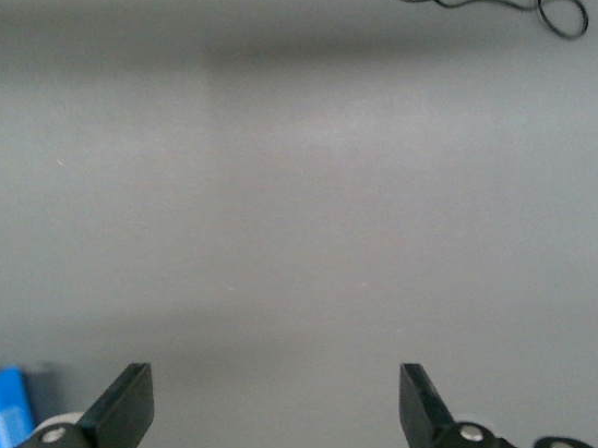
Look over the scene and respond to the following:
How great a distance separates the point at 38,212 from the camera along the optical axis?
582 mm

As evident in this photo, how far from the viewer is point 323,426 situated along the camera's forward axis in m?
0.63

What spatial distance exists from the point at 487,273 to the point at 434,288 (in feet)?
0.27

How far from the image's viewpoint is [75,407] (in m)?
0.61

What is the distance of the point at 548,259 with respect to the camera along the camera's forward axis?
62.2 cm

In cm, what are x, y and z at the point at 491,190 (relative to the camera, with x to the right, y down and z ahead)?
(27.7, -4.9, 60.8)

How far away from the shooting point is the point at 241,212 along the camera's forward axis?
59.7cm

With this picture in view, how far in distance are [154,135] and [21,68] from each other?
198mm

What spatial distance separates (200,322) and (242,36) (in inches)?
15.91

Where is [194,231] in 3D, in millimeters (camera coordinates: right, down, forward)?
(-147, 11, 596)

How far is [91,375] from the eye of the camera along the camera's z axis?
1.988 feet

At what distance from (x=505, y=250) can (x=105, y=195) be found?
0.58 metres

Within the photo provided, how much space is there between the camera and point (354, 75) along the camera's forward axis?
585mm

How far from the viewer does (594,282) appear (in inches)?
24.68

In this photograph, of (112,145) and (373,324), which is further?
(373,324)

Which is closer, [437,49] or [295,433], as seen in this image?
[437,49]

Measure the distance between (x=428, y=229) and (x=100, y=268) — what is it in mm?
471

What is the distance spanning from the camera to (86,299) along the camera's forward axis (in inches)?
23.50

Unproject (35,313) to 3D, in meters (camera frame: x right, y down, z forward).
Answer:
(-0.378, 0.128, 0.596)

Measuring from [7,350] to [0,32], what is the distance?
1.452 ft
